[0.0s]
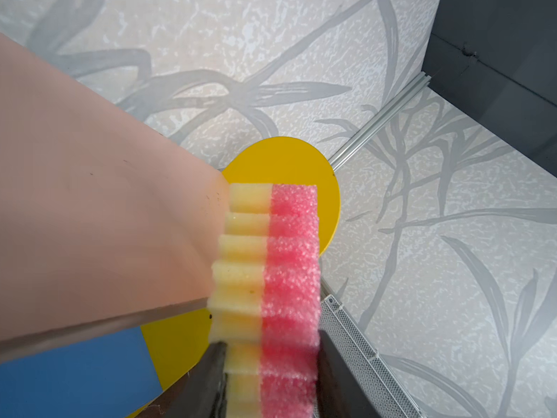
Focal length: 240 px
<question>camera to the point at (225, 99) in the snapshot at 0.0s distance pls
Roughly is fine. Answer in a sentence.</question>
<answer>I'd say 0.35 m.</answer>
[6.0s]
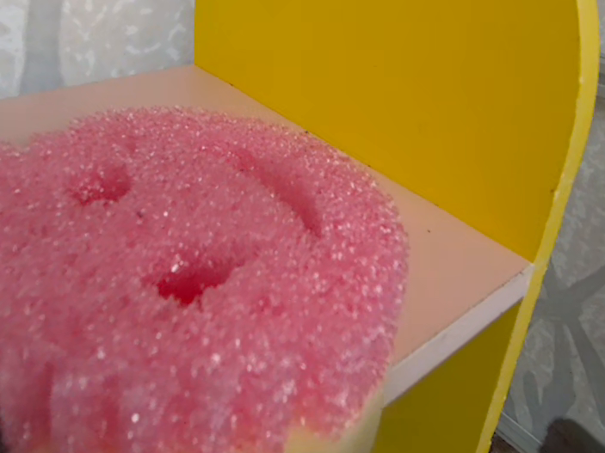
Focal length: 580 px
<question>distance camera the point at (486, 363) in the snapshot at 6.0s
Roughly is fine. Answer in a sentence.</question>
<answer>It's about 0.22 m away.</answer>
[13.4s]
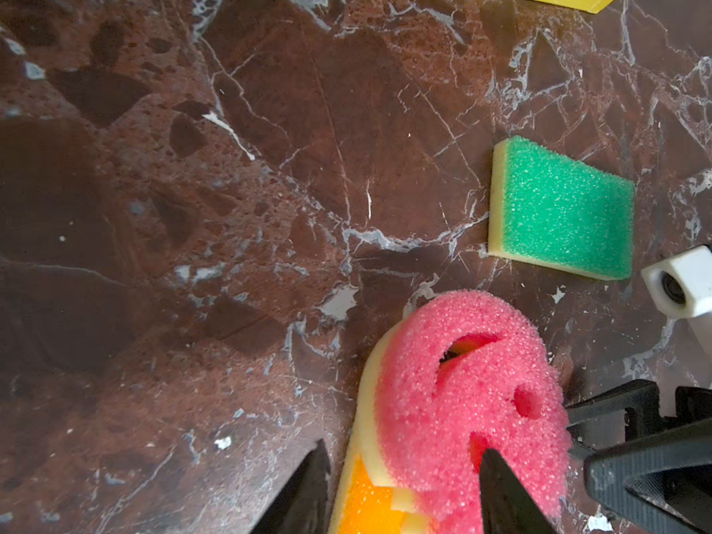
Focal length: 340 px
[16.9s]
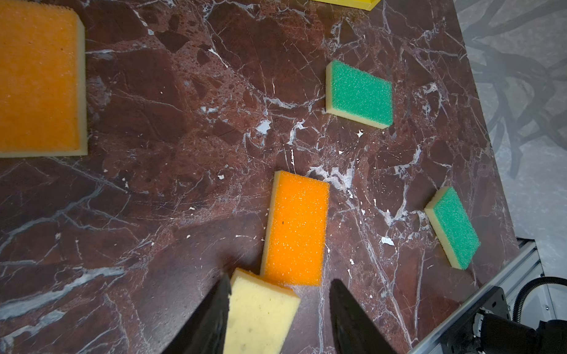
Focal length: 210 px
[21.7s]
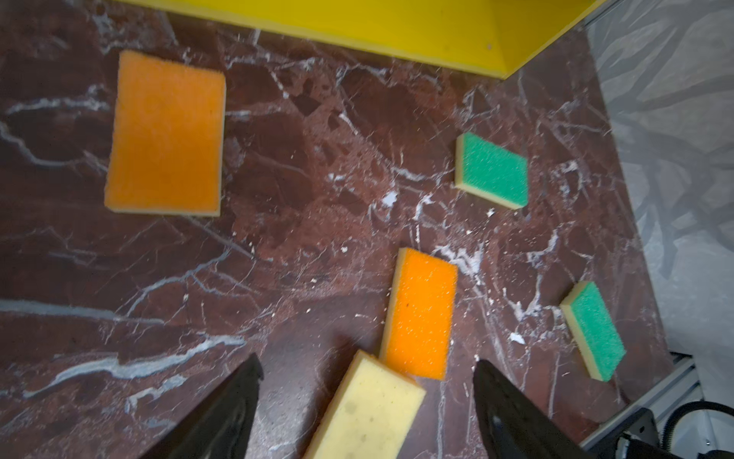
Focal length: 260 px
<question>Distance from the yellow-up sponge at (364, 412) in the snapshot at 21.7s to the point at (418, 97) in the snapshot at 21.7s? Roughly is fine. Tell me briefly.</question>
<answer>roughly 0.34 m</answer>
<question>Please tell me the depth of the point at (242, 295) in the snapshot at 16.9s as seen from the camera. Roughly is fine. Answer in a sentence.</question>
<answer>That's 0.18 m.</answer>
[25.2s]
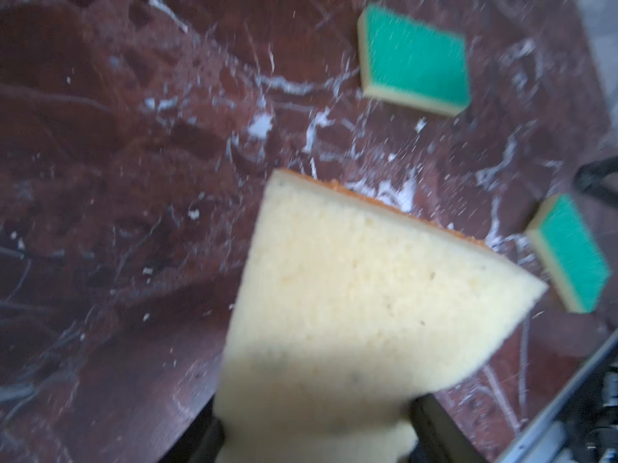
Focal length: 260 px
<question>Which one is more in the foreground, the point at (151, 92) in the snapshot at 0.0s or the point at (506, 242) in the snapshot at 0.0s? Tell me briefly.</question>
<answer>Going with the point at (151, 92) in the snapshot at 0.0s.</answer>
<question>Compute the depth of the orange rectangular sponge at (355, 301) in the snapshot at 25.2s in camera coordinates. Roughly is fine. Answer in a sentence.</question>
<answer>The orange rectangular sponge at (355, 301) in the snapshot at 25.2s sits about 0.05 m away.</answer>
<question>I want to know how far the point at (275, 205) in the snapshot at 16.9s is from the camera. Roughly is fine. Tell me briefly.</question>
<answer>Somewhere near 0.23 m.</answer>
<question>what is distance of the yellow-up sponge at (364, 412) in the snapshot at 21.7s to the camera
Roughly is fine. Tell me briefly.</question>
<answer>0.21 m or so.</answer>
